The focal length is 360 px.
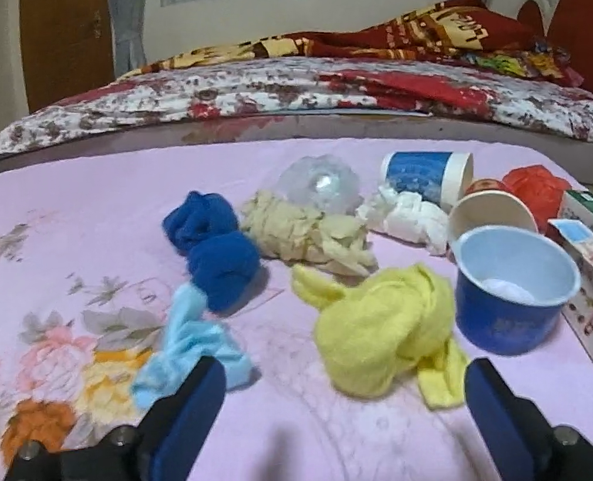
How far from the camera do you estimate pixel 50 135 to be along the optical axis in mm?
617

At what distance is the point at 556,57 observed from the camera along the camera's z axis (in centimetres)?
109.7

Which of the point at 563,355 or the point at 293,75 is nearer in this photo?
the point at 563,355

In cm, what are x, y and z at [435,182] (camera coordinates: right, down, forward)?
(12.4, -5.4, 30.4)

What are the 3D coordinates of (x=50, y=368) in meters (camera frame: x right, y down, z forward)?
(-0.174, 0.082, 0.195)

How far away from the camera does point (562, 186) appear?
0.983ft

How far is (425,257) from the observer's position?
0.924 feet

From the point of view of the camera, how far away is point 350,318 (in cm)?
15.5

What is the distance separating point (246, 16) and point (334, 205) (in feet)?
6.289

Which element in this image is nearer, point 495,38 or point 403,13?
point 495,38

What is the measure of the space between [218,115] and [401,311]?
1.789 feet

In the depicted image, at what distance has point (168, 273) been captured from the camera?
11.12 inches

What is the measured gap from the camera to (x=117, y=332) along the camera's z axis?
226 millimetres

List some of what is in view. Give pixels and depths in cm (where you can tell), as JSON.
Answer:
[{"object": "blue cup", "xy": [514, 291]}, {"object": "pink-covered worktop", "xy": [57, 242], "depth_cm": 33.6}, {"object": "yellow rag", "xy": [386, 329], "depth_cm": 15.1}]

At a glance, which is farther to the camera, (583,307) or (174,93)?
(174,93)

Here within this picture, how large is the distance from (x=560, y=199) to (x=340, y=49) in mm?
1200

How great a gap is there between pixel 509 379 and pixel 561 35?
5.879 ft

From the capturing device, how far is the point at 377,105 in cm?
58.8
